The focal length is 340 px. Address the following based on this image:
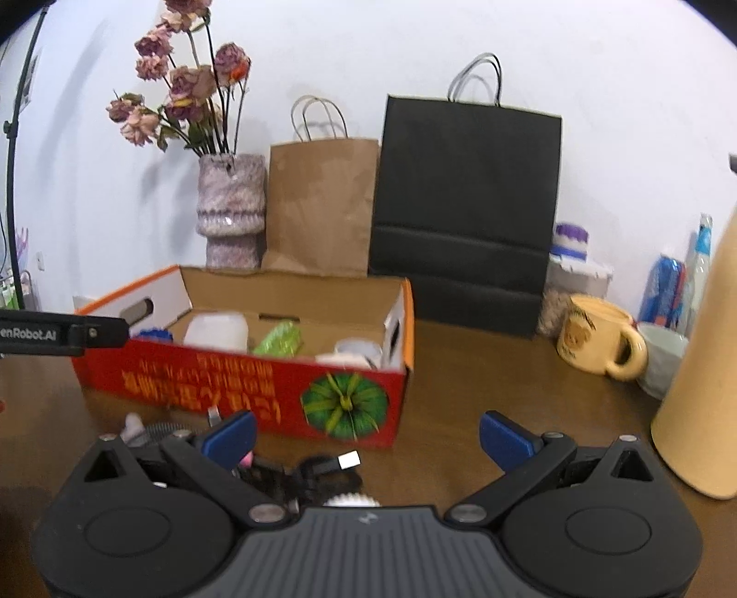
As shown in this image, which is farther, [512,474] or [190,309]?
[190,309]

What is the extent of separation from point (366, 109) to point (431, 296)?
14.14 inches

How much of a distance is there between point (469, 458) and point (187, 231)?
2.550 ft

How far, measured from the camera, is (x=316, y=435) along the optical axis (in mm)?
246

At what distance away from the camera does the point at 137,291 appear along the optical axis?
1.164 feet

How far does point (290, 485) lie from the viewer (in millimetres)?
188

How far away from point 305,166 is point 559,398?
1.711 ft

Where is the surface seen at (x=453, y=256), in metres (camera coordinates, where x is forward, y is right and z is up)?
(0.467, 0.119, 0.107)

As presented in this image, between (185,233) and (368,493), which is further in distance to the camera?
(185,233)

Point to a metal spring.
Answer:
[159, 430]

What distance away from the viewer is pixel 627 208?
0.454m

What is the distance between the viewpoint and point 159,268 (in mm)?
783

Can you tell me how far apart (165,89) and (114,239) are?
0.473m

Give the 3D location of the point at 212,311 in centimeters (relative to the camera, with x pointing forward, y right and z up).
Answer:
(46.6, -23.1, 3.1)

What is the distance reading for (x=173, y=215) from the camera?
2.335ft

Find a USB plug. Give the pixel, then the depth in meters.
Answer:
(348, 460), 0.210 meters

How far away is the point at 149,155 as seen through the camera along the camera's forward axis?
67.0 cm

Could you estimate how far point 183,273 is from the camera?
1.470 feet

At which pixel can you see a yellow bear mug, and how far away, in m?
[599, 341], 0.365 m

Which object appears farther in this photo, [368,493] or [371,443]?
[371,443]
